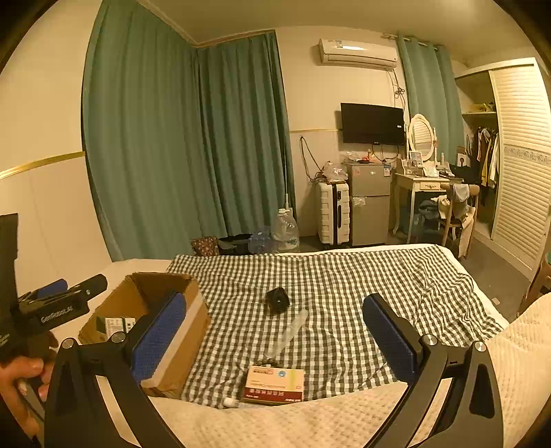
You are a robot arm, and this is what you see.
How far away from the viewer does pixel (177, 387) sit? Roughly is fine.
0.3 m.
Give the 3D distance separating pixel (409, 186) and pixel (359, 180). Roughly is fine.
0.5 m.
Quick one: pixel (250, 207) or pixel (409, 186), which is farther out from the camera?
Pixel (250, 207).
